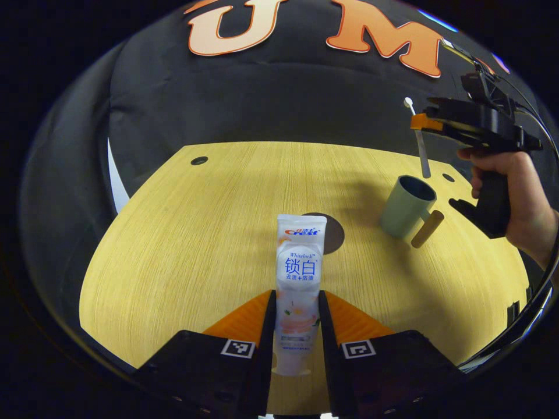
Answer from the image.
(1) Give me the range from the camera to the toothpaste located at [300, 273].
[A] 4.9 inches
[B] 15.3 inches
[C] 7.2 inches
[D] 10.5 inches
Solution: A
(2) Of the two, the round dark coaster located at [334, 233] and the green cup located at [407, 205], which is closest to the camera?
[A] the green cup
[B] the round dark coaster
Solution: A
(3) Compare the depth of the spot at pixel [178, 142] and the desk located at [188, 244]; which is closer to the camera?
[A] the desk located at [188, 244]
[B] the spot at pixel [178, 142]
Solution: A
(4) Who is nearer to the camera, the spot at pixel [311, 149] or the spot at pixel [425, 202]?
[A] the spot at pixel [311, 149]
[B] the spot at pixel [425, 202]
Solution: B
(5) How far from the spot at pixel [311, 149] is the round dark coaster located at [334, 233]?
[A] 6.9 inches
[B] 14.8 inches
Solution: B
